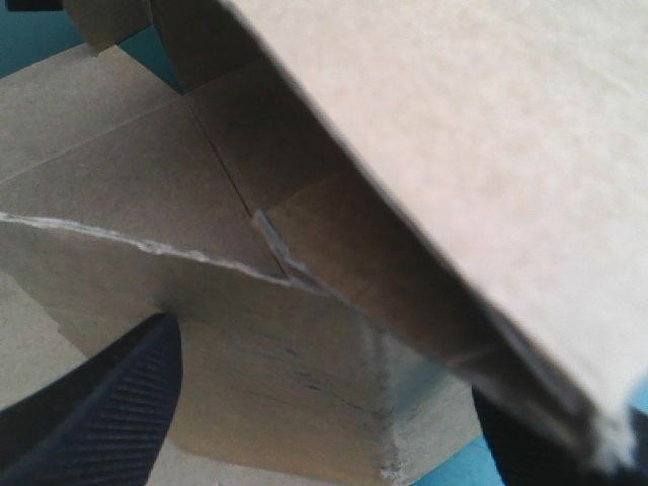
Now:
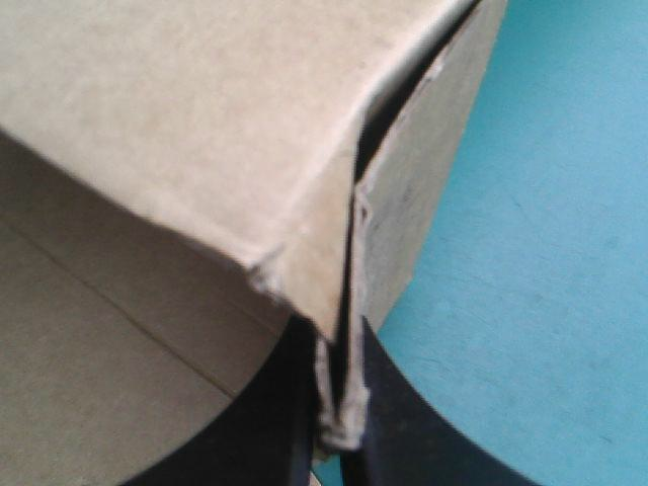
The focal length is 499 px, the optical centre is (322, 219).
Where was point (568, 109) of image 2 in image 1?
out of view
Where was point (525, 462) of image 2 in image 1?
out of view
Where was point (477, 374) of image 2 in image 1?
out of view
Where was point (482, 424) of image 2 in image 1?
out of view
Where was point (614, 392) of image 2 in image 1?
out of view
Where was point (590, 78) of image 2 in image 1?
out of view
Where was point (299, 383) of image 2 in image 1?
on the gripper
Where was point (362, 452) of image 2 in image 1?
on the gripper
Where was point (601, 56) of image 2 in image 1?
out of view
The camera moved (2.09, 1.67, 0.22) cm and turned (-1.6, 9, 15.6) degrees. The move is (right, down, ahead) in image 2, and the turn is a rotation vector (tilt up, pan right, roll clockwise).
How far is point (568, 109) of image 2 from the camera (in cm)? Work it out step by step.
Same point in image 1: out of view, so can't triangulate
Estimated depth ≈ 28.4 cm
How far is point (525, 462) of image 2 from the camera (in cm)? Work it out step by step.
Same point in image 1: out of view, so can't triangulate
Estimated depth ≈ 21.5 cm
